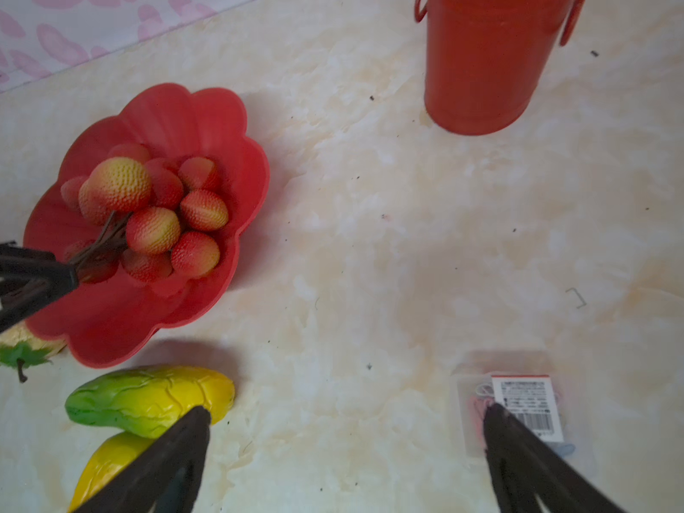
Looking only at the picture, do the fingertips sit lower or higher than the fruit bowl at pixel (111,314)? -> Lower
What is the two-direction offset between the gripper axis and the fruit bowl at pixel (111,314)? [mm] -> 208 mm left, 73 mm down
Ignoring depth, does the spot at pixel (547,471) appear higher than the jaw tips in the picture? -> No
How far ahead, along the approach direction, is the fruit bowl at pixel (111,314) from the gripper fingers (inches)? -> Roughly 6.0 in
